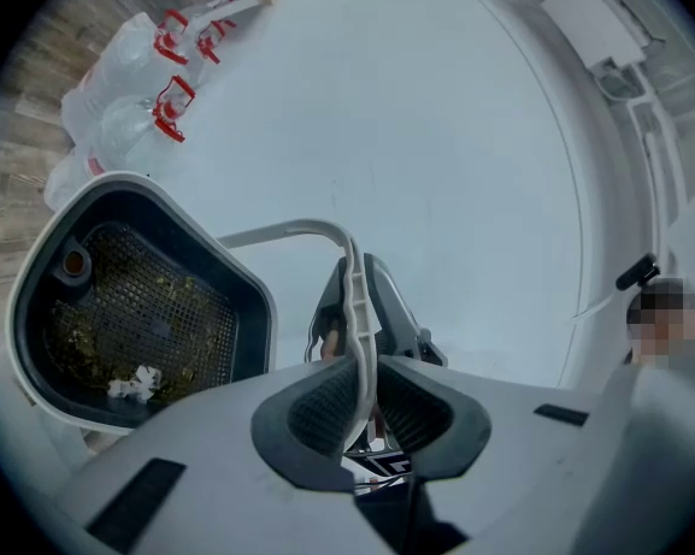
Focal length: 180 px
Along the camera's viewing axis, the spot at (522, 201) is 432 mm out.
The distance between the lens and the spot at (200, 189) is 506 mm.
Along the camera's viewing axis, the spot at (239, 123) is 452 mm out.
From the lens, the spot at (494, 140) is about 411 mm away.
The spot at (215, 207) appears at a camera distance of 517 mm.
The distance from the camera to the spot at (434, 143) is 436 mm.
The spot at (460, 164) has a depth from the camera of 440 mm.
